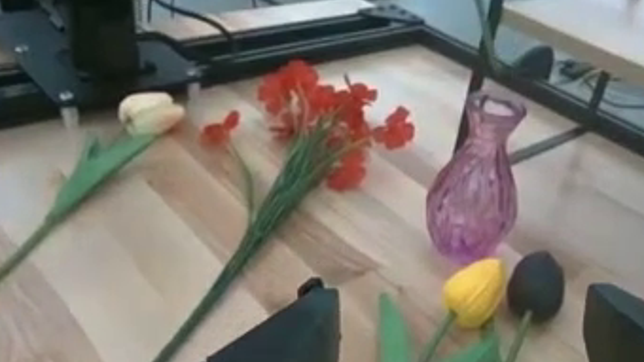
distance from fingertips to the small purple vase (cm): 28.8
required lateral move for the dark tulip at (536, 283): right
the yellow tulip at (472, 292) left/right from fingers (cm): right: 2.8
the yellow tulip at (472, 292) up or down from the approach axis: down
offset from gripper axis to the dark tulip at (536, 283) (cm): right: 6.9 and down: 12.2
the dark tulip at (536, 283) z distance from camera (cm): 37.4
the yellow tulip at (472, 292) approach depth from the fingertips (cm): 22.1
